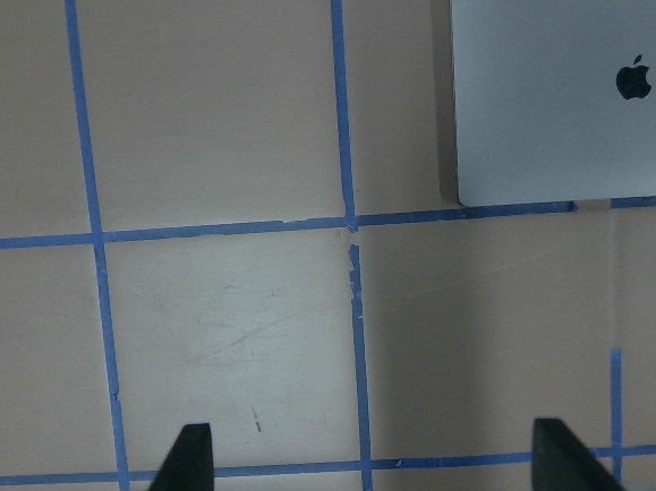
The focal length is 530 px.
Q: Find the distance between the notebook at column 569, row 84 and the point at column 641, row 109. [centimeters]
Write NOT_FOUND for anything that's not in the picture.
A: Close to 6.8 cm.
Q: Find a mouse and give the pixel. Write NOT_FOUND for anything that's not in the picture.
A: NOT_FOUND
